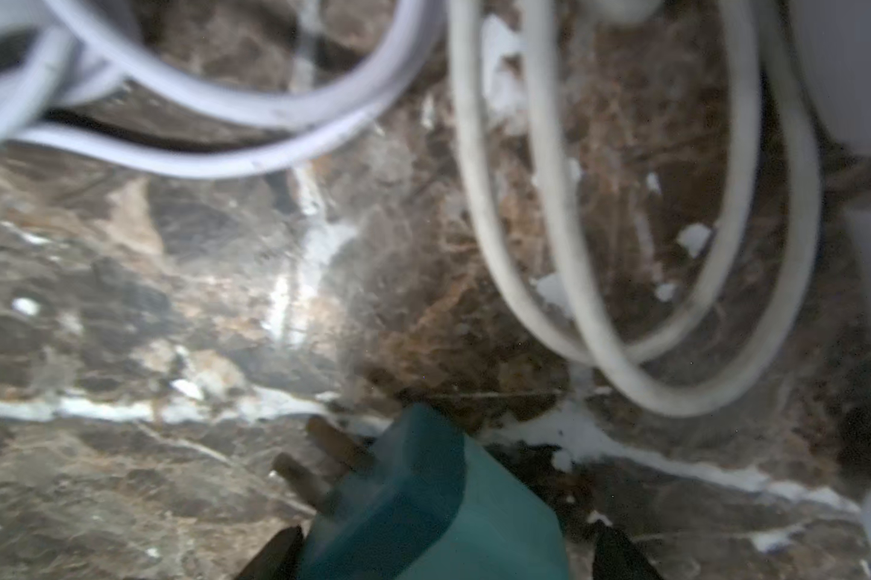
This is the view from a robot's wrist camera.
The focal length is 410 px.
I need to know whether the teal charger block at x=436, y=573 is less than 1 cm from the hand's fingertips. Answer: no
